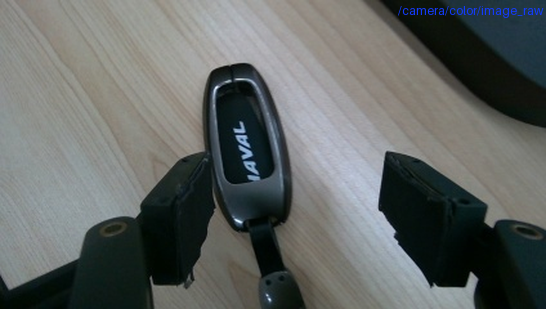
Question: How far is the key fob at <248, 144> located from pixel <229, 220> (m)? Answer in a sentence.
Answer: That's roughly 0.040 m.

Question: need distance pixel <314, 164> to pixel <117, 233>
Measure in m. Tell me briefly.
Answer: Close to 0.109 m.

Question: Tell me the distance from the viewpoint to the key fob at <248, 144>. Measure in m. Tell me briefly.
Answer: Close to 0.147 m.

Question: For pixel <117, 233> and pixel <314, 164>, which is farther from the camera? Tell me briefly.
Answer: pixel <314, 164>

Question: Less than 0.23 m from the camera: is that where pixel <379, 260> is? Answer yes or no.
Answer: Yes

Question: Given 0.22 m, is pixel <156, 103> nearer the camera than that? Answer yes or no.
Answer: Yes

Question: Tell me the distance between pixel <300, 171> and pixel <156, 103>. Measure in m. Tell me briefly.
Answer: Best guess: 0.092 m.

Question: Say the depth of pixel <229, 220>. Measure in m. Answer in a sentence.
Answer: The depth is 0.139 m.

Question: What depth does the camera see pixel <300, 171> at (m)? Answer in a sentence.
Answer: The camera is 0.155 m from pixel <300, 171>.

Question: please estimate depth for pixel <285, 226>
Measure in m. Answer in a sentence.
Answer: The depth is 0.150 m.

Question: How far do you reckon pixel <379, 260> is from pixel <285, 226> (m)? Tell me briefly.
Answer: About 0.052 m apart.

